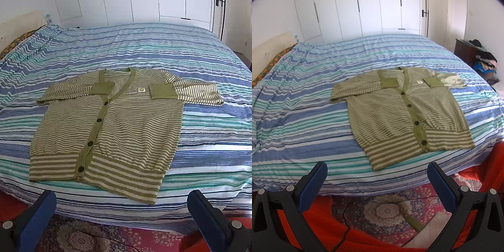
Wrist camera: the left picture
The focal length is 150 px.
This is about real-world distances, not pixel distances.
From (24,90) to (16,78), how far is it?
203 millimetres

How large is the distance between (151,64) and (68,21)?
2243mm

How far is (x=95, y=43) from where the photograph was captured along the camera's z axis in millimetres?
1068

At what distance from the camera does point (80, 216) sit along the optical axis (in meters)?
0.313

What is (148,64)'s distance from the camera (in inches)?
26.74

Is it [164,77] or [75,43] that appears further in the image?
[75,43]

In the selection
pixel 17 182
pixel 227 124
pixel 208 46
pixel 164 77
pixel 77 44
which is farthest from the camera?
pixel 77 44

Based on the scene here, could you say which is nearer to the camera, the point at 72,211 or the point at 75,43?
the point at 72,211

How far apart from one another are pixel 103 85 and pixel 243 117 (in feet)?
1.765

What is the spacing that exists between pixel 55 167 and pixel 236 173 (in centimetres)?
45.7

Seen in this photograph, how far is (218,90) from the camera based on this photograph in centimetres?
52.3

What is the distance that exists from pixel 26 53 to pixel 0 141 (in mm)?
852

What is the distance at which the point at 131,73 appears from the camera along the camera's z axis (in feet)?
2.046

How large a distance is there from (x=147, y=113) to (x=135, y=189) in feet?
0.782

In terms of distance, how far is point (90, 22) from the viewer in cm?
205.0

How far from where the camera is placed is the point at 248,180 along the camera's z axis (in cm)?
26.7

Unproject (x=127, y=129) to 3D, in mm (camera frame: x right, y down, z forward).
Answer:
(3, 9, 415)

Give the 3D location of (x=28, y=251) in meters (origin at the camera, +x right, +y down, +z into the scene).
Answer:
(-0.054, 0.066, 0.051)

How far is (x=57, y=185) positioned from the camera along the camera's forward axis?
328 mm

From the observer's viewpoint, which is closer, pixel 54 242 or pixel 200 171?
pixel 200 171

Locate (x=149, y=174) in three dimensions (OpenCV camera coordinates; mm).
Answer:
(50, 103, 319)

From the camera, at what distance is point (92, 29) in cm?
140.9

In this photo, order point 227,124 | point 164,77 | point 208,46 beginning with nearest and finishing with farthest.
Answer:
1. point 227,124
2. point 164,77
3. point 208,46
